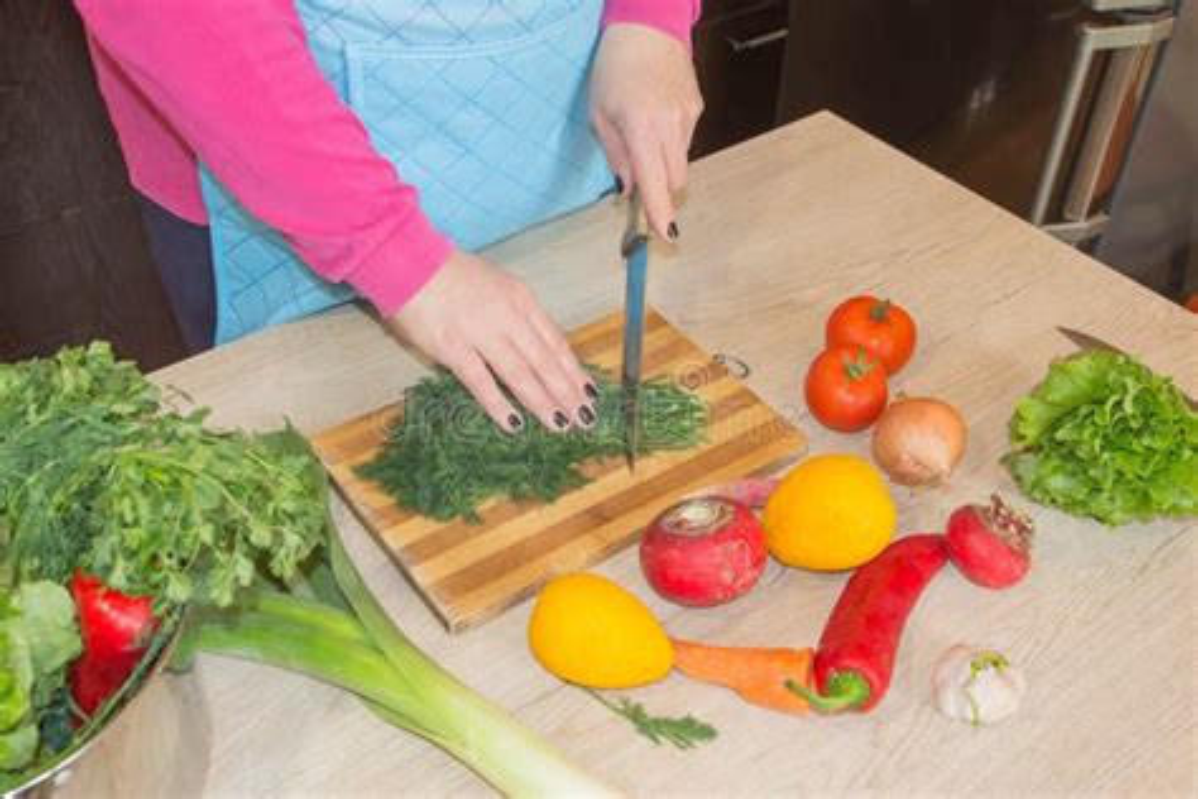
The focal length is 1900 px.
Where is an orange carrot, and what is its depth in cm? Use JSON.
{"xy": [749, 671], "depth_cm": 109.9}
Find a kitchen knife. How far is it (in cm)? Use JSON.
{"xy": [633, 322], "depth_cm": 122.0}
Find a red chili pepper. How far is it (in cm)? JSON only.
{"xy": [870, 625], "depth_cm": 110.9}
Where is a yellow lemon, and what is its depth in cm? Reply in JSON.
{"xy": [597, 635], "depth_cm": 108.2}
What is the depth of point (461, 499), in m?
1.185
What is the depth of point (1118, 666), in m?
1.120
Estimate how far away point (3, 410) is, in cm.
98.0
